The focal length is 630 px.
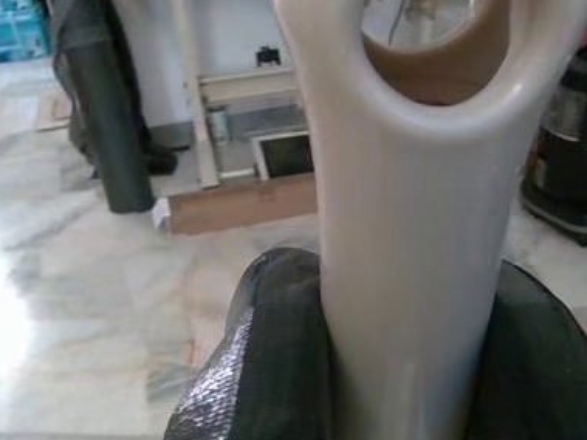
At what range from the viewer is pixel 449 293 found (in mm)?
74

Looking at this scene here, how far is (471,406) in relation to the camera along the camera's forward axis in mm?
79

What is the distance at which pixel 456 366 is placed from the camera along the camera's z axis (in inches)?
2.86

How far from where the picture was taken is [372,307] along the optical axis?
0.223 feet

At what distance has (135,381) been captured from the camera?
47.26 inches

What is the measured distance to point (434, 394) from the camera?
0.07 meters

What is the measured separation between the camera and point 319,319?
0.07m

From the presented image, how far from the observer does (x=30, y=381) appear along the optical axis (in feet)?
4.03

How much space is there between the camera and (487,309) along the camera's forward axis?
0.08 m
